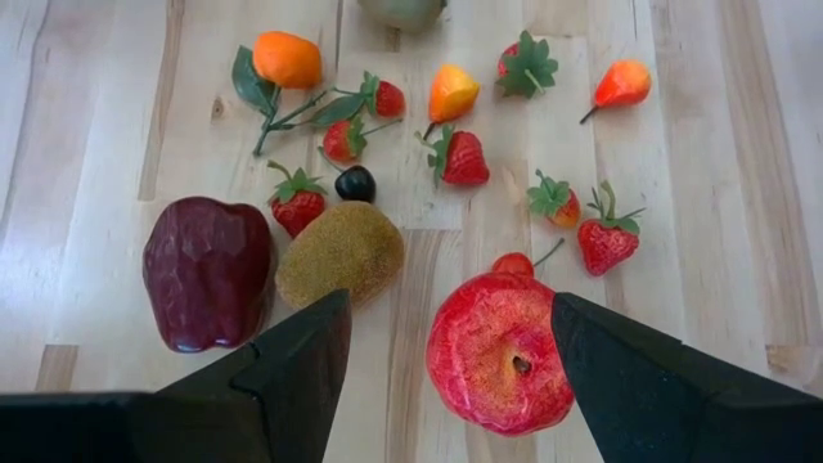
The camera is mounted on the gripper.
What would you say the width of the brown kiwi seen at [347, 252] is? 68 mm.
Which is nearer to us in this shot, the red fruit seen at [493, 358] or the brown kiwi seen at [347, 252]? The red fruit.
